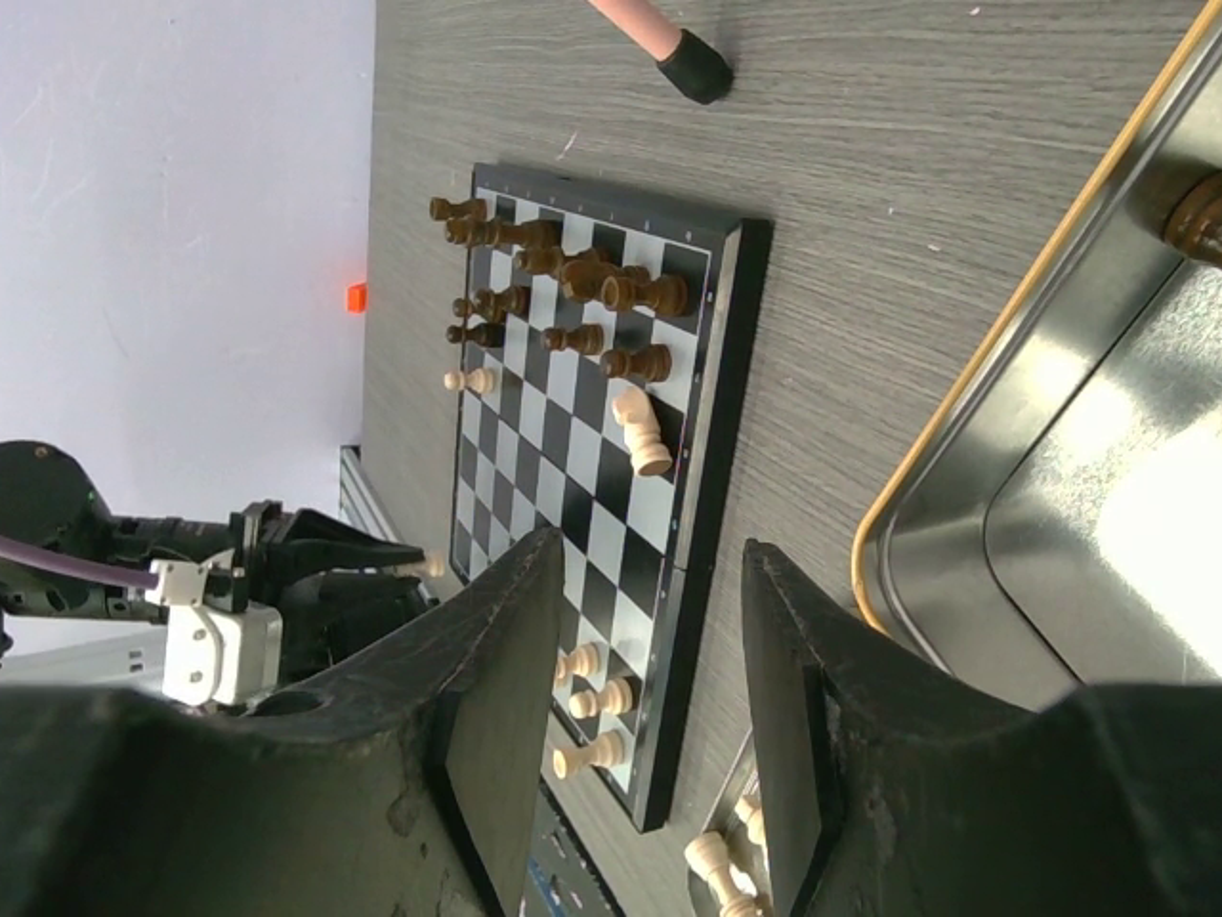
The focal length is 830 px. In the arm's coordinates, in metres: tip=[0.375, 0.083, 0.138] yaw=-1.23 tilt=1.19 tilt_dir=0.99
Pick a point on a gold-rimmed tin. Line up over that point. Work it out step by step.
Gold-rimmed tin: at (1148, 497)
Going straight down, the gripper lands at: (1042, 513)
Offset right in the image ≈ 0.027 m
Offset up in the image ≈ 0.006 m
Image right, in the arm's axes = (cos(yaw), sin(yaw)) = (cos(-1.23), sin(-1.23)) = (0.334, -0.942)
Image up, in the arm's axes = (-sin(yaw), cos(yaw)) = (0.942, 0.334)
Move = offset right × image right + offset up × image up = 0.027 × (0.334, -0.942) + 0.006 × (0.942, 0.334) = (0.015, -0.023) m
Goal = tip + move = (0.375, 0.083) + (0.015, -0.023) = (0.390, 0.060) m
Distance to move = √(0.015² + (-0.023)²) = 0.027 m
Already lined up (within 0.02 m)? 0.027 ≥ 0.02, so no
